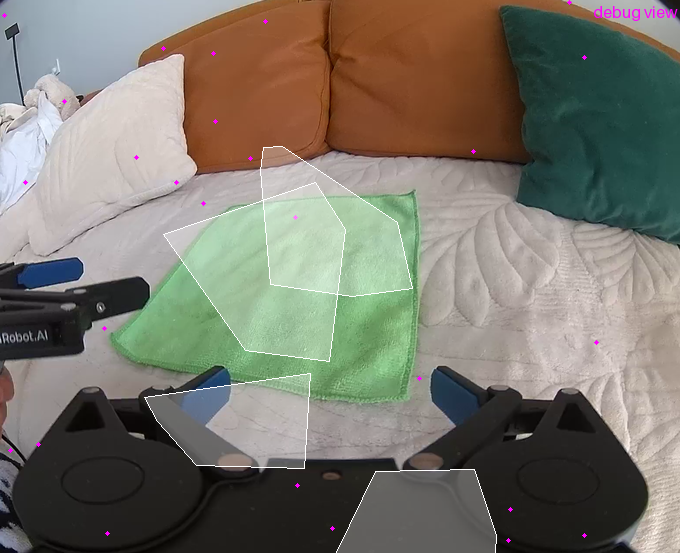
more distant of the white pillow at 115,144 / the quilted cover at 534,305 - the white pillow
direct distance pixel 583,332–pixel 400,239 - 18.0 centimetres
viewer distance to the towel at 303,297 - 25.4 centimetres
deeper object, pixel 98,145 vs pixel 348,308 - pixel 98,145
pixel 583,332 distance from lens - 18.7 centimetres
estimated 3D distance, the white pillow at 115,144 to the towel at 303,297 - 46.4 centimetres
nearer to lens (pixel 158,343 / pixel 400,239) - pixel 158,343
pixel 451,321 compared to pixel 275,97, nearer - pixel 451,321
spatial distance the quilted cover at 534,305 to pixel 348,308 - 14.4 centimetres
